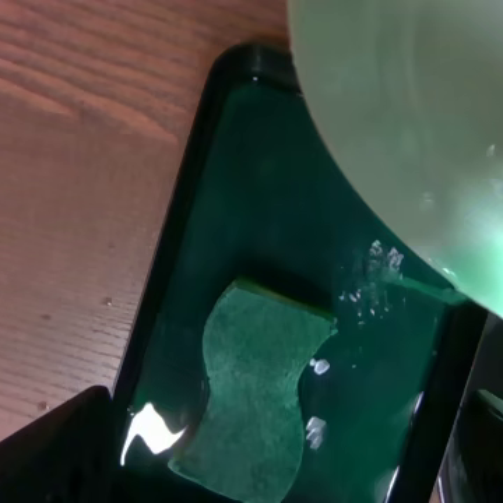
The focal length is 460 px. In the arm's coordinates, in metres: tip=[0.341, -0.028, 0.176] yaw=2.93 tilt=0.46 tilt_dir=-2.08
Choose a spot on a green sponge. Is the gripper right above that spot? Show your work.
Green sponge: at (264, 330)
Where the gripper would land: (245, 307)
Gap right in the image ≈ 0.011 m
Gap up in the image ≈ -0.013 m
Image right, in the arm's axes = (cos(yaw), sin(yaw)) = (cos(2.93), sin(2.93)) = (-0.978, 0.210)
Image up, in the arm's axes = (-sin(yaw), cos(yaw)) = (-0.210, -0.978)
Move = gap right · image right + gap up · image up = 0.011 · (-0.978, 0.210) + (-0.013) · (-0.210, -0.978) = (-0.008, 0.015) m
New position = tip + move = (0.341, -0.028) + (-0.008, 0.015) = (0.333, -0.013) m
Distance to move = √((-0.008)² + 0.015²) = 0.017 m
Lined up (within 0.02 m)? 0.017 < 0.02, so yes
